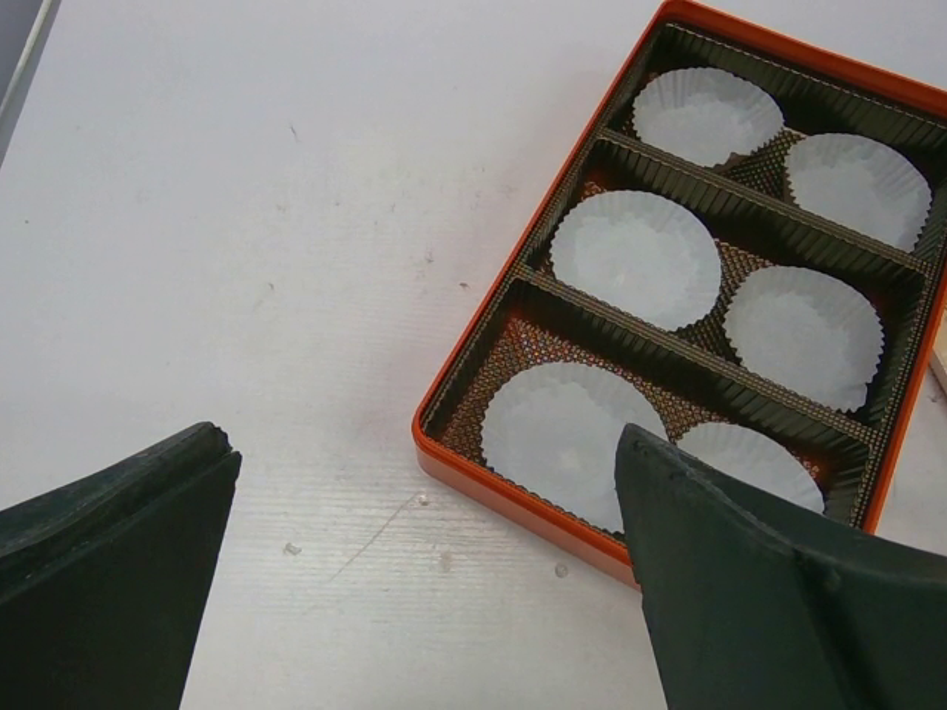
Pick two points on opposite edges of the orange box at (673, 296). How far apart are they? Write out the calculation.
Actual size ≈ 20.1 cm
Opposite edges: (518, 242), (917, 383)
Apparent size = sqrt((917 - 518)^2 + (383 - 242)^2) = 423 px
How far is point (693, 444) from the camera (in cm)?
32.6
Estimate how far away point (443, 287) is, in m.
0.381
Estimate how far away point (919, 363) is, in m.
0.299
